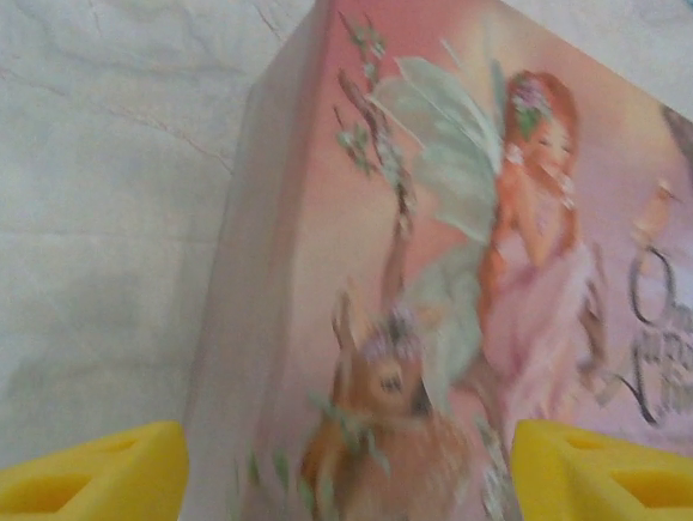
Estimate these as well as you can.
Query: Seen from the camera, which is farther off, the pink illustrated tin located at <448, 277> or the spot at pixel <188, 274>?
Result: The spot at pixel <188, 274>
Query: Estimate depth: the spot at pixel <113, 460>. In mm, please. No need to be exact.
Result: 72 millimetres
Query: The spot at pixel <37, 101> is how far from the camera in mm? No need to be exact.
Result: 154 millimetres
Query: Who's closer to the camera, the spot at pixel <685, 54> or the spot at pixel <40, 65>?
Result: The spot at pixel <40, 65>
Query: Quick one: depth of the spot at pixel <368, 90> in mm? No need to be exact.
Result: 112 millimetres
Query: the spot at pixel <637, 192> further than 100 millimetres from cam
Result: Yes
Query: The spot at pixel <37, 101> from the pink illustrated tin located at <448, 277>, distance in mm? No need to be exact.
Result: 144 millimetres
